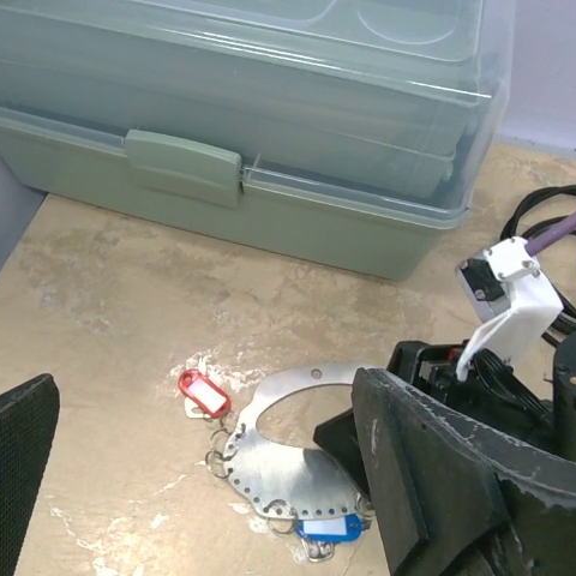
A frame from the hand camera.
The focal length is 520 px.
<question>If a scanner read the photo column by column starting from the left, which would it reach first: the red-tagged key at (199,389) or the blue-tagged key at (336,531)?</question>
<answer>The red-tagged key.</answer>
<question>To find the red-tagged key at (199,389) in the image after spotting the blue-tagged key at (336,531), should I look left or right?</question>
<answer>Left.</answer>
